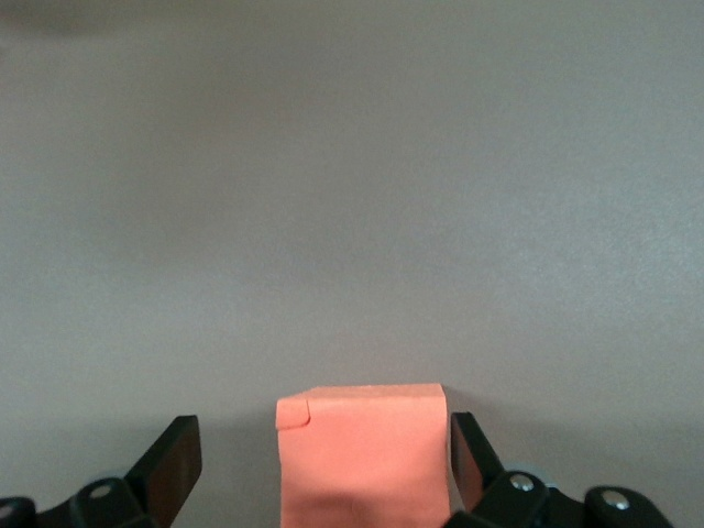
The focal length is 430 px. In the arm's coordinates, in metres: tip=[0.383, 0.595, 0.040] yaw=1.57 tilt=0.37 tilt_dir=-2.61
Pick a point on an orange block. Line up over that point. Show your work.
Orange block: pixel (363, 450)
Spot straight below the gripper: (326, 420)
Error right in the image ≈ 0.017 m
Error up in the image ≈ -0.007 m
Image right, in the arm's axes = (cos(yaw), sin(yaw)) = (cos(1.57), sin(1.57)) = (0.001, 1.000)
Image up, in the arm's axes = (-sin(yaw), cos(yaw)) = (-1.000, 0.001)
Move = error right × image right + error up × image up = 0.017 × (0.001, 1.000) + (-0.007) × (-1.000, 0.001) = (0.007, 0.017) m
Target = tip + move = (0.383, 0.595) + (0.007, 0.017) = (0.390, 0.612) m
Distance to move = √(0.007² + 0.017²) = 0.018 m
Lined up already (within 0.02 m)? 0.018 < 0.02, so yes
